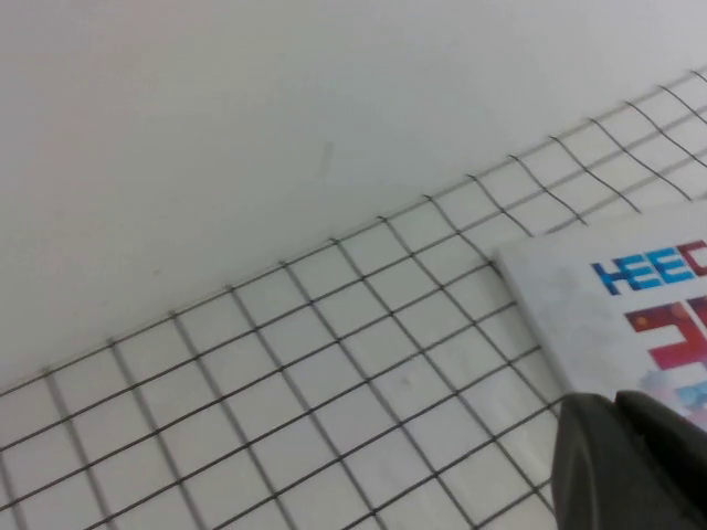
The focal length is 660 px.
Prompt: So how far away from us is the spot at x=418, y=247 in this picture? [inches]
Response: Approximately 23.9 inches.

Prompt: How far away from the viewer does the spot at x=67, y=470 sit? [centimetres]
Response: Depth: 47.9 centimetres.

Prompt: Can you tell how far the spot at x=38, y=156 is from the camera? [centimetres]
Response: Its depth is about 39.6 centimetres.

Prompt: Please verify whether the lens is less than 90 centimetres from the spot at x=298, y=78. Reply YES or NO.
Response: YES.

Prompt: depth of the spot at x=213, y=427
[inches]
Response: 19.6 inches from the camera.

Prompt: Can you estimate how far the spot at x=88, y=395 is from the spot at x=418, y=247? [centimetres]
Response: Close to 30.2 centimetres.

